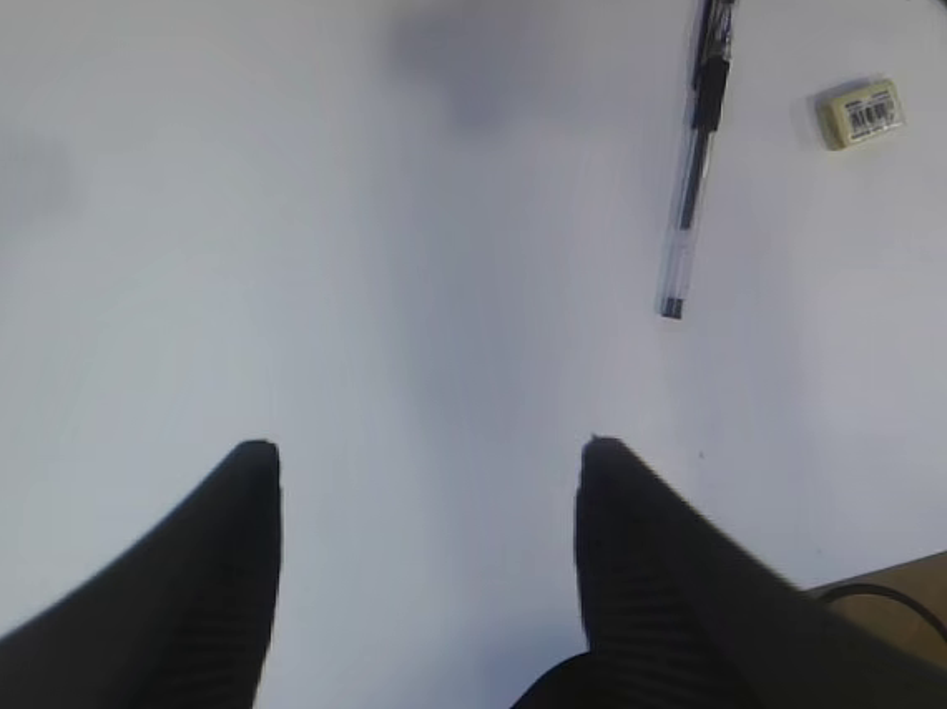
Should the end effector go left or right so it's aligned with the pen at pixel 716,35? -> Looks like right.
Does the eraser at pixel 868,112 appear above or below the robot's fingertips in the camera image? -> In the camera image, the eraser at pixel 868,112 is above the robot's fingertips.
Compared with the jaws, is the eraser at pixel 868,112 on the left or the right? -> Right, as far as I can tell.
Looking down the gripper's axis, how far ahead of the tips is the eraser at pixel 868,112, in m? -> Something like 0.267 m.
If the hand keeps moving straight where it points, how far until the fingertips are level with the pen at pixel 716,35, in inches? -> The pen at pixel 716,35 is 10.6 in ahead.
